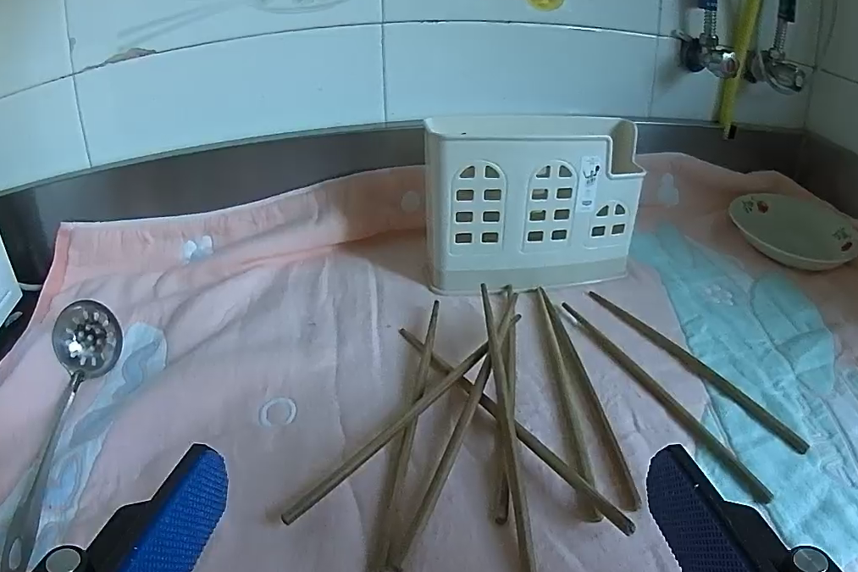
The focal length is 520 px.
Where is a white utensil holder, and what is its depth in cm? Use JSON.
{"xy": [533, 200], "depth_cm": 41.9}
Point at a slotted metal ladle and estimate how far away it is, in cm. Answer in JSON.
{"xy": [85, 334], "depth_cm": 35.5}
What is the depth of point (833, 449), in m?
0.289
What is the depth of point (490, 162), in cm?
39.6
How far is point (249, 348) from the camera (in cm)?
38.8
